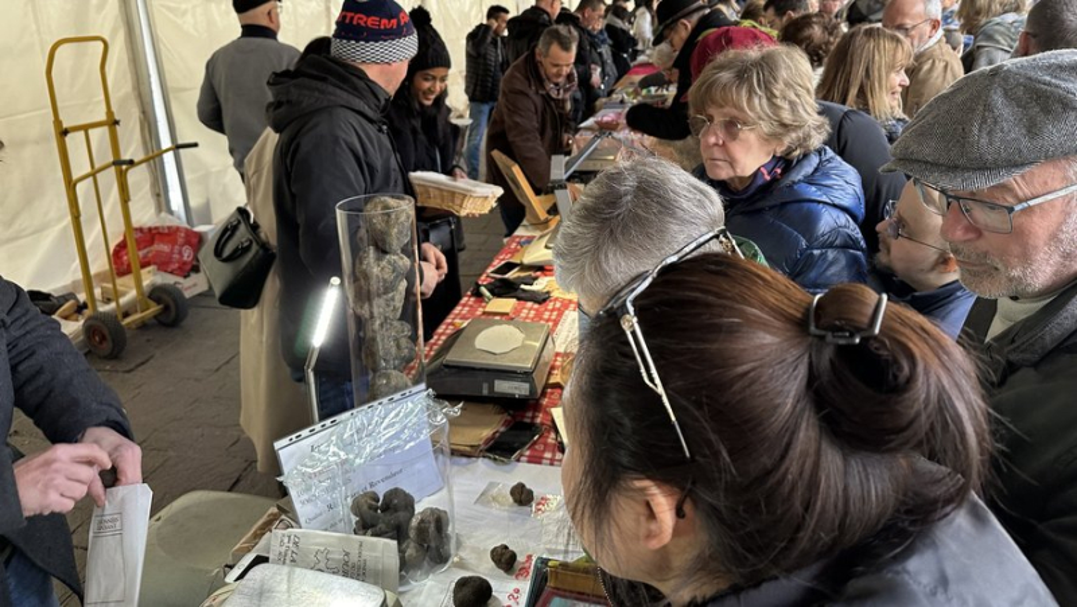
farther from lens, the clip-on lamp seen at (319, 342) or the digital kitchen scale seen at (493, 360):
the digital kitchen scale
